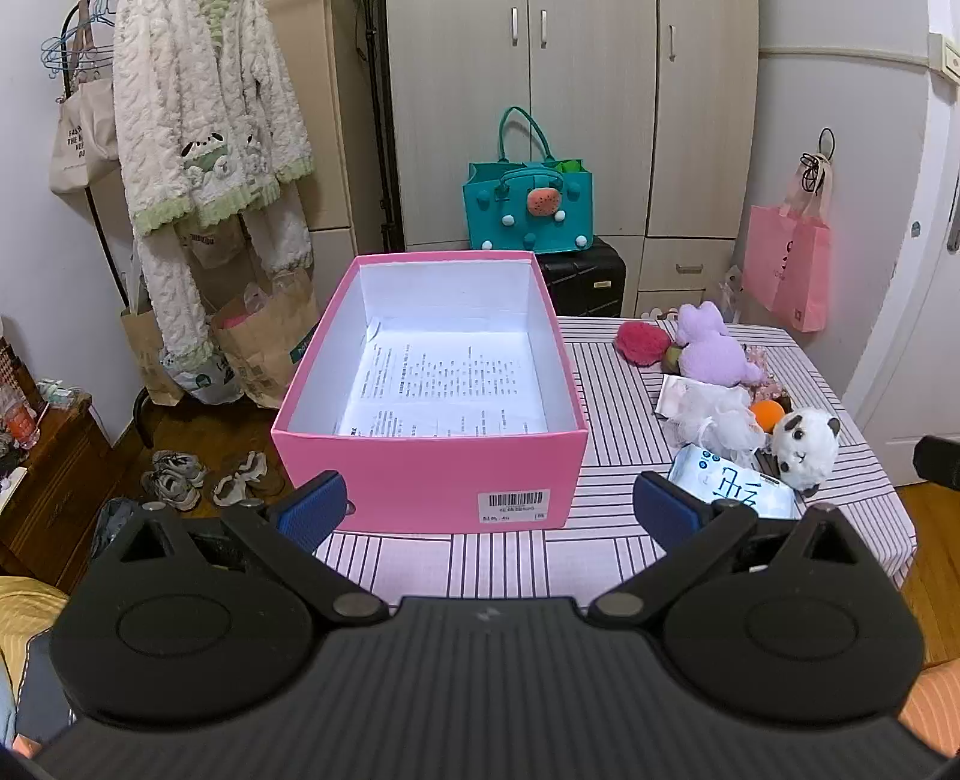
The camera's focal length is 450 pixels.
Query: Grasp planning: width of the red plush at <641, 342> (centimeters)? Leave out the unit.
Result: 6.0
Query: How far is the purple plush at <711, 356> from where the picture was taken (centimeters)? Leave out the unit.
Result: 42.4
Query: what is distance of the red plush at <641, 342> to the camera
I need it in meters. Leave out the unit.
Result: 0.487
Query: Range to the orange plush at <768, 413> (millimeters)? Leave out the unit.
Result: 378
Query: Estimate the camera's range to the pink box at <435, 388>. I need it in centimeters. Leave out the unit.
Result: 46.8
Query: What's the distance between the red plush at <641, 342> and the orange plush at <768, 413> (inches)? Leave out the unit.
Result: 6.6
